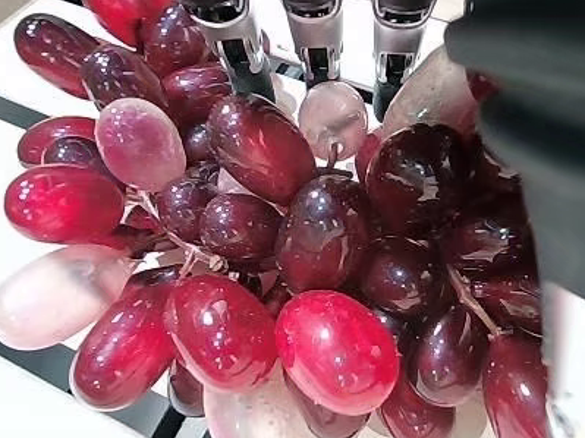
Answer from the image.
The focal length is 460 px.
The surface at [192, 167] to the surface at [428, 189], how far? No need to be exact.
The direct distance between the surface at [192, 167] and the surface at [428, 189] works out to 8 centimetres.

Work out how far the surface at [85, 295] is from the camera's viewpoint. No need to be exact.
The depth of the surface at [85, 295] is 13 centimetres.

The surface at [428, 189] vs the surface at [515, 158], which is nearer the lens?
Checking the surface at [428, 189] against the surface at [515, 158], the one with less depth is the surface at [515, 158].

